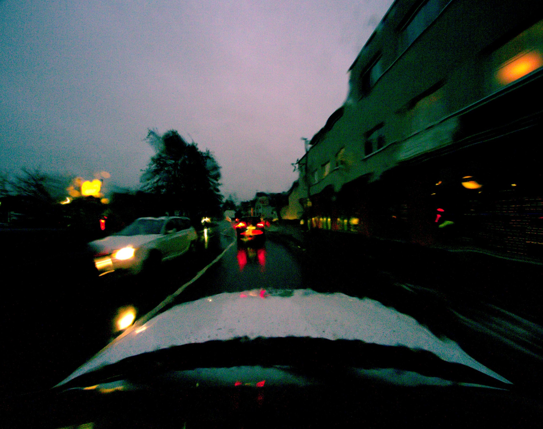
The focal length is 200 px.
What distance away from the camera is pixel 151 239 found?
546 cm

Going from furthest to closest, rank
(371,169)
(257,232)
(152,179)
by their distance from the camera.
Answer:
(152,179)
(257,232)
(371,169)

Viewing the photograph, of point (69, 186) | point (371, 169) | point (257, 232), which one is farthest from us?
point (69, 186)

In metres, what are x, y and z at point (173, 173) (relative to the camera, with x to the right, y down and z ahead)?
(-17.58, -6.88, 35.24)

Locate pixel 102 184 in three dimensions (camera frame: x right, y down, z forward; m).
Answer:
(-19.15, -3.13, 22.51)

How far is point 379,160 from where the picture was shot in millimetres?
10071

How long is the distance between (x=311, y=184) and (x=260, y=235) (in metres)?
10.5

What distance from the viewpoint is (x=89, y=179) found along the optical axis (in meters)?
21.9

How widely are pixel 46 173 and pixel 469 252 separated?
2677 centimetres

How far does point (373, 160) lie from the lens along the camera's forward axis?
34.9 ft

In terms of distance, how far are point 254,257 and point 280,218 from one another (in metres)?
33.9

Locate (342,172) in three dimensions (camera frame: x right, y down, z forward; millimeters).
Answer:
(4659, -2750, 14055)

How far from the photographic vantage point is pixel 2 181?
51.4 feet

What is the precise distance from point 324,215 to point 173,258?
14.4 meters

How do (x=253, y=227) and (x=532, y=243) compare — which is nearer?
(x=532, y=243)

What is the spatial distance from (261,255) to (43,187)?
63.0 ft

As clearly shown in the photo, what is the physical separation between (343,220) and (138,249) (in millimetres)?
12464

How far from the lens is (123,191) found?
3325 centimetres

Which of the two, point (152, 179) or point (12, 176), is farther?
point (152, 179)

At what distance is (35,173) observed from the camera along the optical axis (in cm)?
1694

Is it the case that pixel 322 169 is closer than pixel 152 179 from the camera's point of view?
Yes

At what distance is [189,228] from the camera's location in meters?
8.02

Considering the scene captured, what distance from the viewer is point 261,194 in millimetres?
51667
